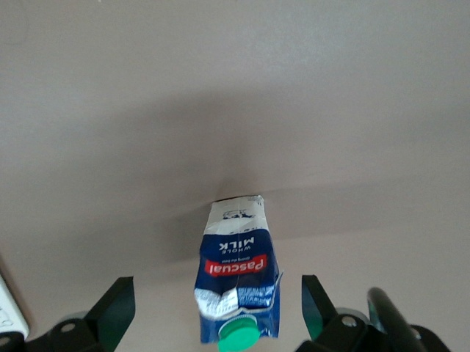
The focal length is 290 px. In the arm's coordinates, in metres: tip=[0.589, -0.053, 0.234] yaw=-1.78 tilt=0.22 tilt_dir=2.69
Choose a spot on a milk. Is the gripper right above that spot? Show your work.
Milk: at (239, 282)
Going straight down, the gripper lands at: (236, 163)
Offset right in the picture ≈ 0.011 m
Offset up in the picture ≈ -0.044 m
Picture right, in the arm's axes = (cos(yaw), sin(yaw)) = (cos(-1.78), sin(-1.78)) = (-0.208, -0.978)
Picture up, in the arm's axes = (-sin(yaw), cos(yaw)) = (0.978, -0.208)
Move = offset right × picture right + offset up × picture up = 0.011 × (-0.208, -0.978) + (-0.044) × (0.978, -0.208) = (-0.045, -0.002) m
Goal = tip + move = (0.589, -0.053) + (-0.045, -0.002) = (0.544, -0.055) m
Length of the move = √((-0.045)² + (-0.002)²) = 0.045 m
Lined up (within 0.02 m)? 0.045 ≥ 0.02, so no
